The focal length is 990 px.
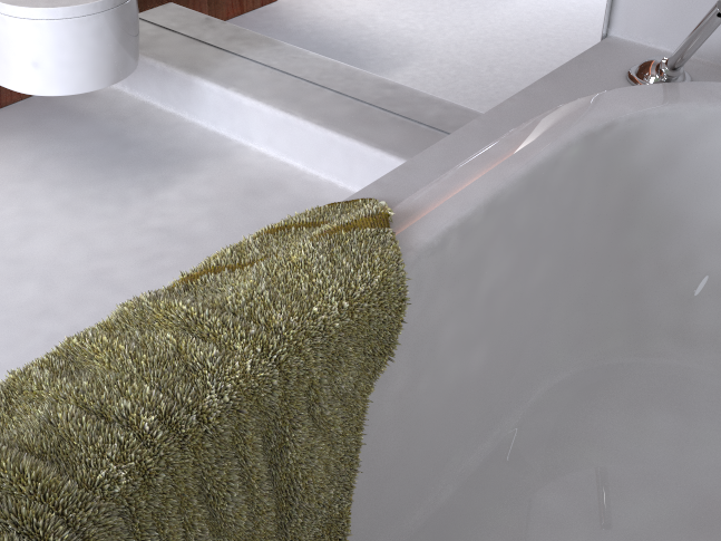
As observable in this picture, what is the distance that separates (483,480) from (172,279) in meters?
0.81

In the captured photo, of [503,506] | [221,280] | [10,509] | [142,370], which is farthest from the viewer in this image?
[503,506]

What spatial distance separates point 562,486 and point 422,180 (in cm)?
49

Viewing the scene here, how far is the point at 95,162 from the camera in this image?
2362 mm

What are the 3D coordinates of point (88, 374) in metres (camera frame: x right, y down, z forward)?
(-0.28, 0.11, 1.01)

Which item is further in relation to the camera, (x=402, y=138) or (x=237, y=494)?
(x=402, y=138)

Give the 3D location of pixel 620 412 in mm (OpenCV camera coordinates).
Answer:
(415, 226, 1584)

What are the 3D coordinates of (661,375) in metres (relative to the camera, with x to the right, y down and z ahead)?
(0.50, 0.17, 1.66)

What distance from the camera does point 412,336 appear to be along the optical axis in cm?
127

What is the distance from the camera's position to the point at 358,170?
223 cm

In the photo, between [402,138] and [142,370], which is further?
[402,138]

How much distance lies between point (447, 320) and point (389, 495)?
0.82ft

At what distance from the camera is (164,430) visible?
3.08 feet

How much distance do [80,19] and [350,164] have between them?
66cm

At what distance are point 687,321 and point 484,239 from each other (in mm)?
535

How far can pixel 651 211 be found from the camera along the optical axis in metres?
1.63

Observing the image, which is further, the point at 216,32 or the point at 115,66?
the point at 216,32

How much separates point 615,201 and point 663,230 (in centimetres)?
12

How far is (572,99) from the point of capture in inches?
64.8

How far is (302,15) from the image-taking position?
7.71 feet

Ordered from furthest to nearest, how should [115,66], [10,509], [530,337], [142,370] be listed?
[115,66], [530,337], [142,370], [10,509]

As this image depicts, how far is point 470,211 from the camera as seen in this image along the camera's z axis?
4.27 ft

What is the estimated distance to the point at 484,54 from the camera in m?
2.06
